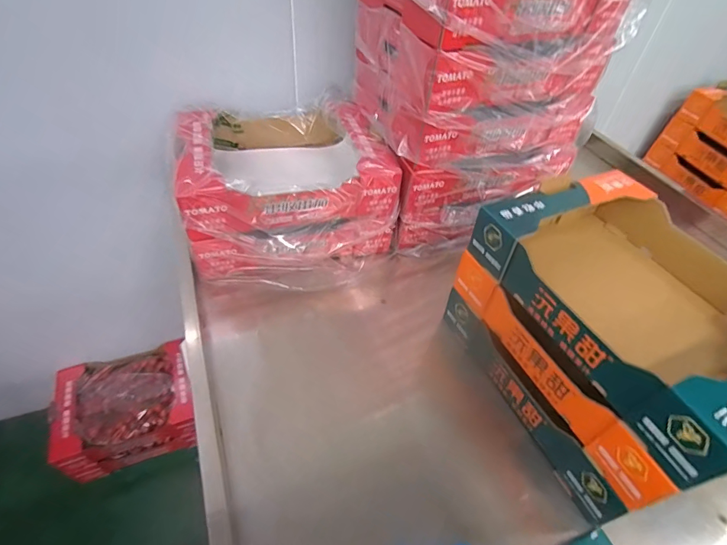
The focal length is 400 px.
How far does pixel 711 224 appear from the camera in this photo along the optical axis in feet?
4.599

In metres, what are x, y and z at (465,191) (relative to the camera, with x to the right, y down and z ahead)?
(0.217, -0.173, 0.857)

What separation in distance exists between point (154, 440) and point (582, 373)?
131.6cm

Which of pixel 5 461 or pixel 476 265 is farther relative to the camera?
pixel 5 461

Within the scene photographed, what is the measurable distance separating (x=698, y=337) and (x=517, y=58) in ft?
1.696

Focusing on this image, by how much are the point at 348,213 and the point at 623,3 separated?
2.010 ft

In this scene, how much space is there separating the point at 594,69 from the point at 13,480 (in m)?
1.995

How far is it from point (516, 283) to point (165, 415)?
120.3cm

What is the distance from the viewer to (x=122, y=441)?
1.249 m

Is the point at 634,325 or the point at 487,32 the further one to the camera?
the point at 487,32

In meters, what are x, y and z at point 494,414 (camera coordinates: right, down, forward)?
(0.221, 0.239, 0.681)

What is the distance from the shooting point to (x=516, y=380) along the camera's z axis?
2.105 ft

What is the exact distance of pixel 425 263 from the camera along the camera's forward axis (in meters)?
0.994

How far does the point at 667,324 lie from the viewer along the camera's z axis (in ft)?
1.889

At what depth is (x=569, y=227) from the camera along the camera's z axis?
0.711m

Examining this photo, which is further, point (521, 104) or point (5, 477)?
point (5, 477)

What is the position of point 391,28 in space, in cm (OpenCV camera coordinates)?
(4.9, -43.0, 71.1)

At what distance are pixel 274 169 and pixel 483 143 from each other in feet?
1.482

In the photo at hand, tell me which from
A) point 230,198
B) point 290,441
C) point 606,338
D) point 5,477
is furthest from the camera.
point 5,477

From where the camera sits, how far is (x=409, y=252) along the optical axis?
2.967 feet

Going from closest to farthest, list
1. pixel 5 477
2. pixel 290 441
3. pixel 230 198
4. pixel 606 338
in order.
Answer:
pixel 606 338 < pixel 290 441 < pixel 230 198 < pixel 5 477

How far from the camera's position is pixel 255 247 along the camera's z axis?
0.762 metres

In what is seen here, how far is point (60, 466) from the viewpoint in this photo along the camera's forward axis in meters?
1.210
